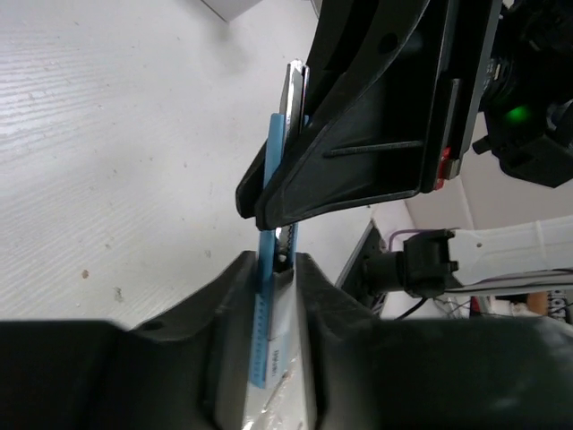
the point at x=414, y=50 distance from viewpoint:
13.9cm
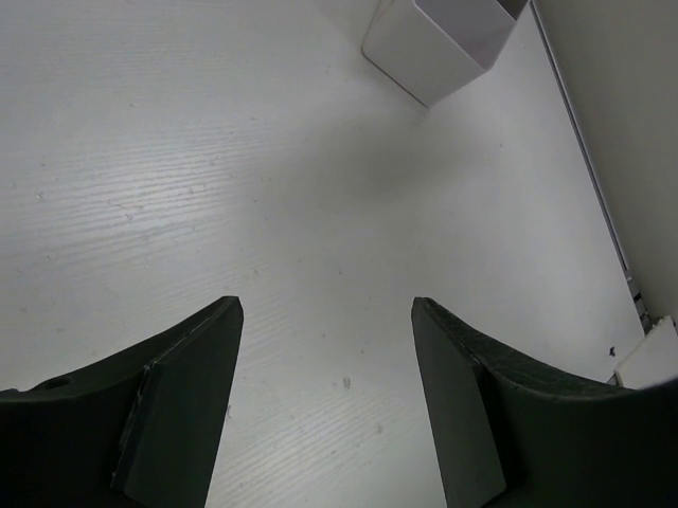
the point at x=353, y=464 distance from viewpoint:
29.7cm
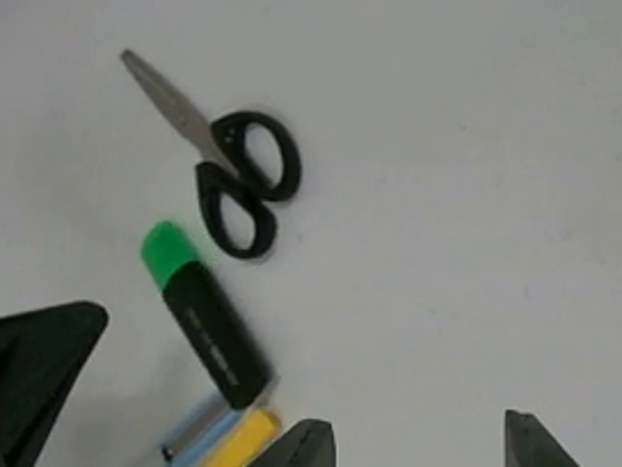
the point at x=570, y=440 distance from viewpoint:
28.4cm
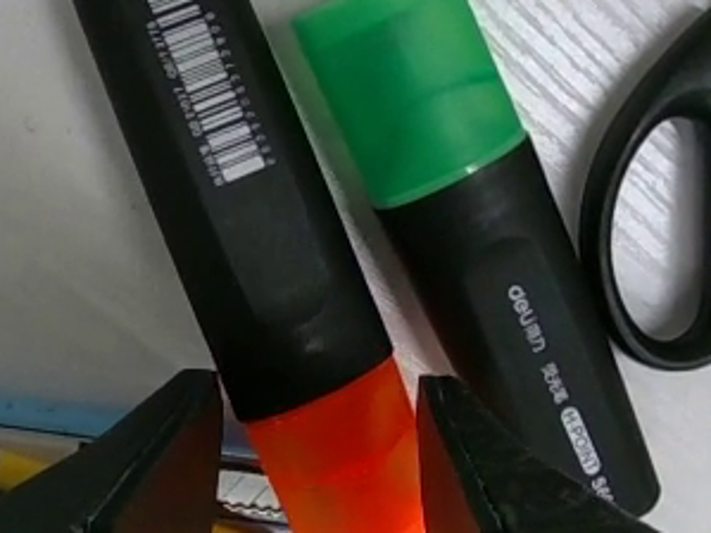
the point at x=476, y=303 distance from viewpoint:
14.8cm
